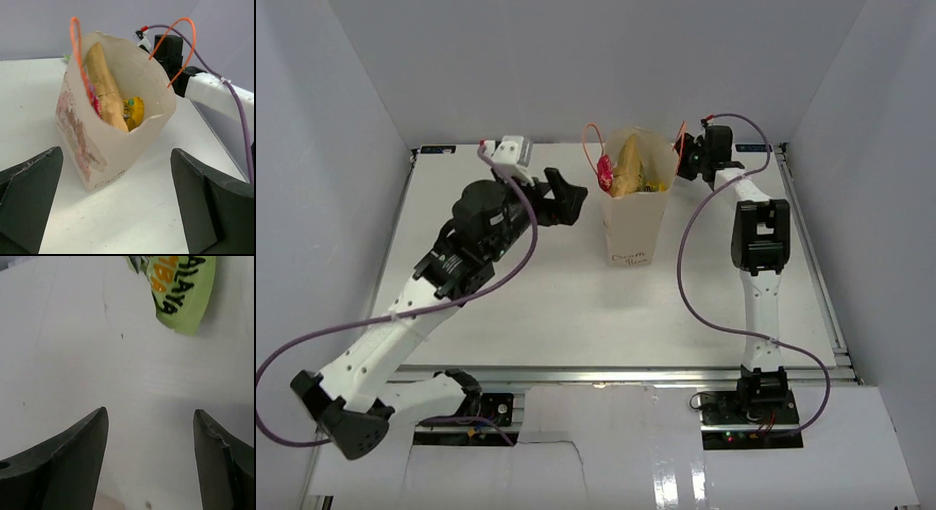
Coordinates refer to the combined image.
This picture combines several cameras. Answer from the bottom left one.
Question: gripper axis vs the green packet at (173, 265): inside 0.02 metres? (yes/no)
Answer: no

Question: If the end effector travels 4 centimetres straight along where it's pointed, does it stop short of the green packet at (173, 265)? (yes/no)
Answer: yes

